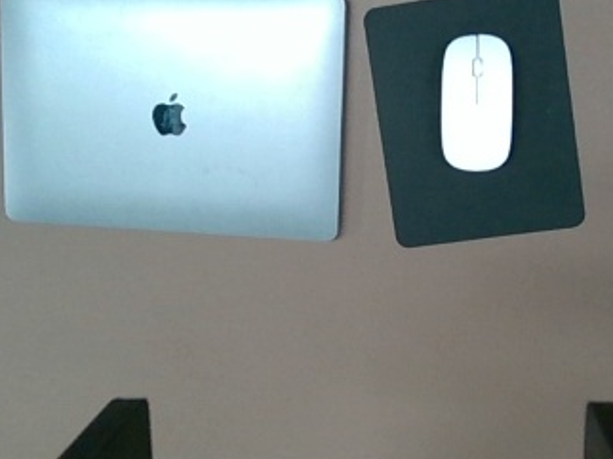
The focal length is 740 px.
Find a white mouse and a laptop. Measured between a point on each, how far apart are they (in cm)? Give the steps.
White mouse: at (476, 71), depth ≈ 60.7 cm
Laptop: at (168, 109), depth ≈ 63.8 cm
Offset in the image plane ≈ 26.6 cm
Depth offset = 63.8 − 60.7 = 3.1 cm
Distance = √(offset in the image plane² + depth offset²) = √(26.6² + 3.1²) = 26.8 cm
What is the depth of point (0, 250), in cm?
67.2
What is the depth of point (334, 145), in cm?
63.1
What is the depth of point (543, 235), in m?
0.638
